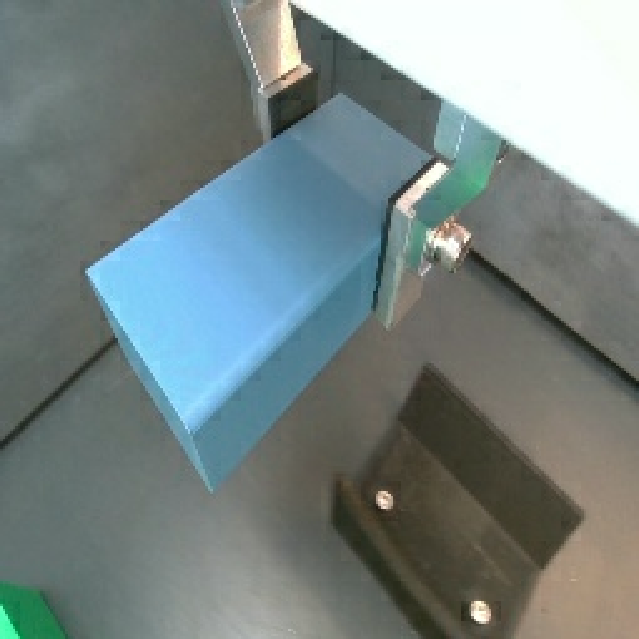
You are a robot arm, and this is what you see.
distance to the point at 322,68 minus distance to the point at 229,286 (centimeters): 30.4
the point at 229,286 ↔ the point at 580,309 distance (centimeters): 32.4
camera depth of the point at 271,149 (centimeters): 14.6
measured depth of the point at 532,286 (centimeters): 34.4
